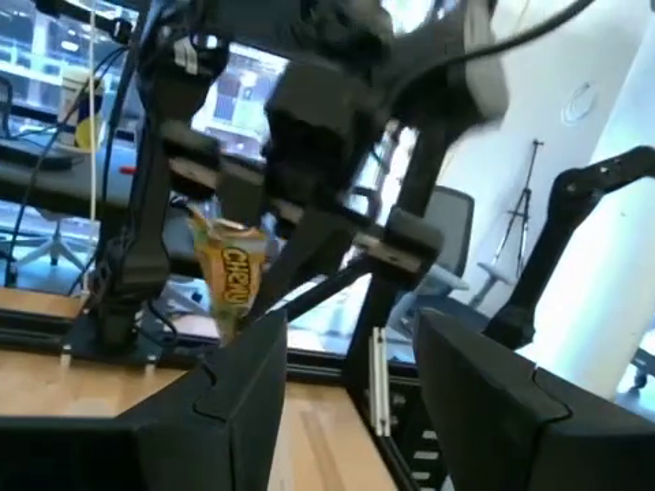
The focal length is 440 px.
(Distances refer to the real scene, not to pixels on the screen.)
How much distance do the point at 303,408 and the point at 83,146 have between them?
3.108 ft

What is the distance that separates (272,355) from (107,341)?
1.911 ft

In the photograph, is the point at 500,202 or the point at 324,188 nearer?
the point at 324,188

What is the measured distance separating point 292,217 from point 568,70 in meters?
3.558

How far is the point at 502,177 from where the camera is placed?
130.95 inches

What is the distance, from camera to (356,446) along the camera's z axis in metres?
0.579

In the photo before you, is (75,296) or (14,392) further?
(75,296)

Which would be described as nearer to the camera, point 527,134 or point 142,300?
point 142,300

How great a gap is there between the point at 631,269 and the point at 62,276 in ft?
10.098

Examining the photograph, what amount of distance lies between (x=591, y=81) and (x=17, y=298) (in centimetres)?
368.9

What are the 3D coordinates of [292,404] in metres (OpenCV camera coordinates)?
(-0.051, 0.226, 0.623)

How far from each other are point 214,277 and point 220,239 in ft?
0.070

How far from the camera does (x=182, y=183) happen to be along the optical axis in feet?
0.947

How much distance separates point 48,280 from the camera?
2423mm

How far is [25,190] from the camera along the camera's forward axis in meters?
0.808

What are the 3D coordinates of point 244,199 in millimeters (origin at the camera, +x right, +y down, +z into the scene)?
(-48, -27, 255)

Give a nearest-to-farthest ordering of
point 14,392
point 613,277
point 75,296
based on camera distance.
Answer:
1. point 14,392
2. point 75,296
3. point 613,277

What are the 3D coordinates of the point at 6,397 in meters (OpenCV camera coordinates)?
(-0.360, 0.171, 0.464)

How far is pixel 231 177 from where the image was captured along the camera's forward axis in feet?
0.842

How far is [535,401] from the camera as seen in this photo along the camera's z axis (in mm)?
62

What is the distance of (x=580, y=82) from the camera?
321.5cm

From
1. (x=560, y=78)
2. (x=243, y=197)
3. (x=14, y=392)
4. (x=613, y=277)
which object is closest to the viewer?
(x=243, y=197)

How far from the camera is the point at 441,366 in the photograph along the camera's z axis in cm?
8.5
